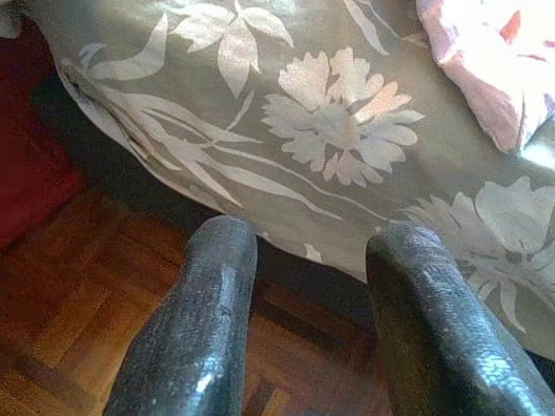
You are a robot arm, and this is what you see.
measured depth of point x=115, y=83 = 360 mm.
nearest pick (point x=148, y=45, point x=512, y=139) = Point x=512, y=139.
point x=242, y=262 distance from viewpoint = 80 mm.
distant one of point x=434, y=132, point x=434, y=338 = Point x=434, y=132.
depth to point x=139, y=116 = 371 mm.
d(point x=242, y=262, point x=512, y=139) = 220 mm.
